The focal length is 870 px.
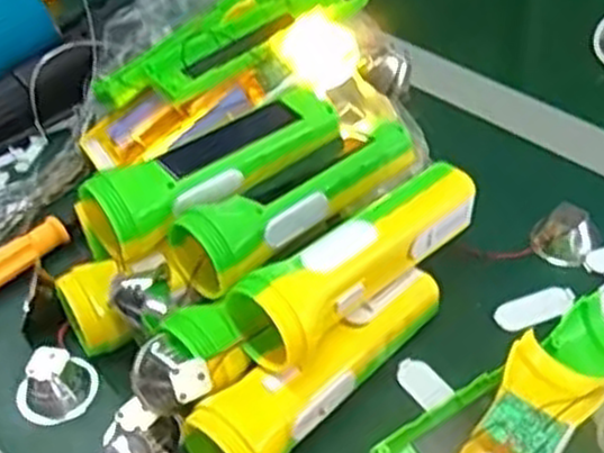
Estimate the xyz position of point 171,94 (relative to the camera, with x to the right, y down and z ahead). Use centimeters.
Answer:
(-8.5, -8.6, 58.1)

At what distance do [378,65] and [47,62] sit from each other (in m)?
0.267

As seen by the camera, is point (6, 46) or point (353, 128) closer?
point (353, 128)

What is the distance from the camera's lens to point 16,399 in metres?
0.517

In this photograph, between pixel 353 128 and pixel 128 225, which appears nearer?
pixel 128 225

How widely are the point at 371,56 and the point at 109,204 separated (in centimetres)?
20.5

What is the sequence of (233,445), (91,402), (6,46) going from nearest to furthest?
(233,445), (91,402), (6,46)

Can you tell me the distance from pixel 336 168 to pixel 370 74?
98mm

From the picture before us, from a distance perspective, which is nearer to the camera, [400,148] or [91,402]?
[91,402]

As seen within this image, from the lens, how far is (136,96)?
62.3cm

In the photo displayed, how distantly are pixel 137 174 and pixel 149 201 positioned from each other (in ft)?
0.056

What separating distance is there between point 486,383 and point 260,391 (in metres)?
0.121

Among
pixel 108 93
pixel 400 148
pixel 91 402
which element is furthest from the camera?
pixel 108 93

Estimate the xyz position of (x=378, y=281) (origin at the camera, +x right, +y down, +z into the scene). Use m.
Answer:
(0.043, 0.031, 0.484)

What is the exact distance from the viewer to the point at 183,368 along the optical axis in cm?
44.4

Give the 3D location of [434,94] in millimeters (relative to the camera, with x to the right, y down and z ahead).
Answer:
(94, -93, 614)

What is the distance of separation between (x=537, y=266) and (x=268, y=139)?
192 millimetres

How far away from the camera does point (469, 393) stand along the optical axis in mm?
456

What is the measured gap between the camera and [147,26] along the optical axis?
690mm

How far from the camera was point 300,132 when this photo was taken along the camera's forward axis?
54.9 cm

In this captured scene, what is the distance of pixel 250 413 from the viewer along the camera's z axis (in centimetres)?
44.1

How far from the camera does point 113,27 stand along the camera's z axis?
662 mm

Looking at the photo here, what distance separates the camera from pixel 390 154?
546 mm
